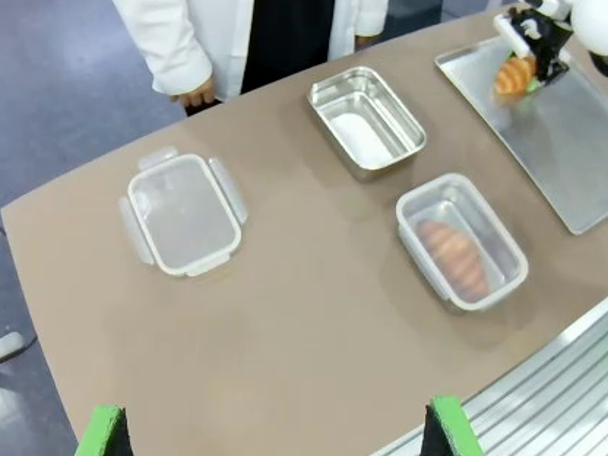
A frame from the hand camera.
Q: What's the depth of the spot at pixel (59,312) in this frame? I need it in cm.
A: I'd estimate 70.5 cm.
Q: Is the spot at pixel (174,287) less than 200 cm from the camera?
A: Yep
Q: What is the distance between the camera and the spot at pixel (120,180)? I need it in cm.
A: Close to 80.3 cm.
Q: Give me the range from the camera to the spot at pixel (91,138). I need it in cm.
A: About 191.1 cm.
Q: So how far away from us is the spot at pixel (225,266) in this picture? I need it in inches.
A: I'd estimate 29.4 in.
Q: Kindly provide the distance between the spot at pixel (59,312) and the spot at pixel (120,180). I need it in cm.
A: Somewhere around 22.9 cm.
